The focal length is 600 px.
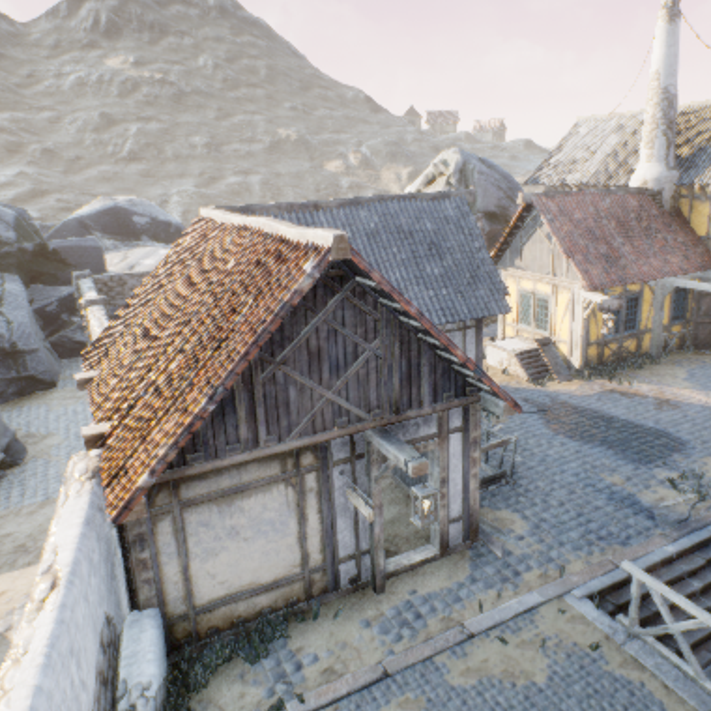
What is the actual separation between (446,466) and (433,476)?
332 mm

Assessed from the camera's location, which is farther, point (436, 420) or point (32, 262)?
point (32, 262)

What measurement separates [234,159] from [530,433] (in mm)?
66063

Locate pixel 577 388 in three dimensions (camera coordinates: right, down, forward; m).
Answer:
(6.95, 0.99, 18.41)

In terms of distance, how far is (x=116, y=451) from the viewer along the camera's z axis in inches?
336

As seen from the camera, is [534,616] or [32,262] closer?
[534,616]

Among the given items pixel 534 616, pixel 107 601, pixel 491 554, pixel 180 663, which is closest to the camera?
pixel 107 601

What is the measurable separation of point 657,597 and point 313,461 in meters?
5.24

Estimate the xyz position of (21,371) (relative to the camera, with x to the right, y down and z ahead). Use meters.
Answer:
(-10.92, 0.48, 20.28)

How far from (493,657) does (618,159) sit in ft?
72.4

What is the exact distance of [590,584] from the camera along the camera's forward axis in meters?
9.97

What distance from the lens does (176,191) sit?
61.1 metres

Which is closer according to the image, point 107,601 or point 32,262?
point 107,601

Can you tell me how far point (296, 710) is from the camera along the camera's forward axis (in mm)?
8062

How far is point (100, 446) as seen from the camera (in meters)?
9.16

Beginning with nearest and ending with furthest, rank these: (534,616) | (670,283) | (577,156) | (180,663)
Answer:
1. (180,663)
2. (534,616)
3. (670,283)
4. (577,156)

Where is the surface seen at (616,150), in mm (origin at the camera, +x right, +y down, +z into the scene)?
(11290, -8861, 24961)

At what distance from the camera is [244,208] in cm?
1462

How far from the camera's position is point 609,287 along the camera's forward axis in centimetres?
1848

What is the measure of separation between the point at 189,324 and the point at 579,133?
24860 mm

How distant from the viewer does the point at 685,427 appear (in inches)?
606

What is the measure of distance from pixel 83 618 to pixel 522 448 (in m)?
10.9

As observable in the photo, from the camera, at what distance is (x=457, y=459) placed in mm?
10557
